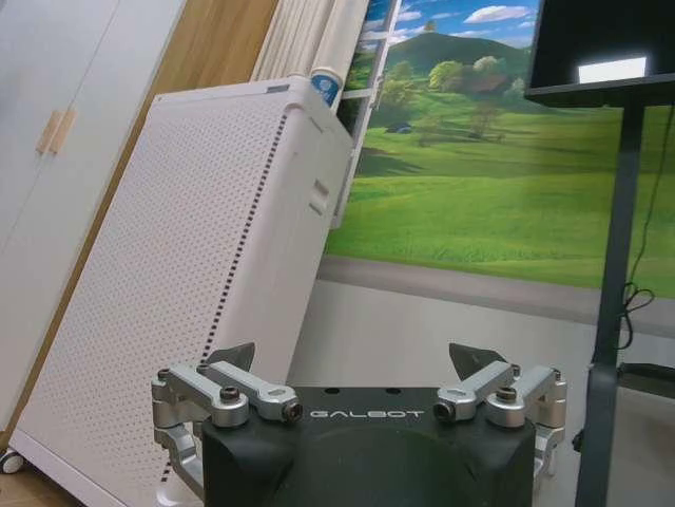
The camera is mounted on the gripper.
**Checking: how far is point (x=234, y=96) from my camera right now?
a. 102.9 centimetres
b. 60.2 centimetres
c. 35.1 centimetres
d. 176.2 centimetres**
a

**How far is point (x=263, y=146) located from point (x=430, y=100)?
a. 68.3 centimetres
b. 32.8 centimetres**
a

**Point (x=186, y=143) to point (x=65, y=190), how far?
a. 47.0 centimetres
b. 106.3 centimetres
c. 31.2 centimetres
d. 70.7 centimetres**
a

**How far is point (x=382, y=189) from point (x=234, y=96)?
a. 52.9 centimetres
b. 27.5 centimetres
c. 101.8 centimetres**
a

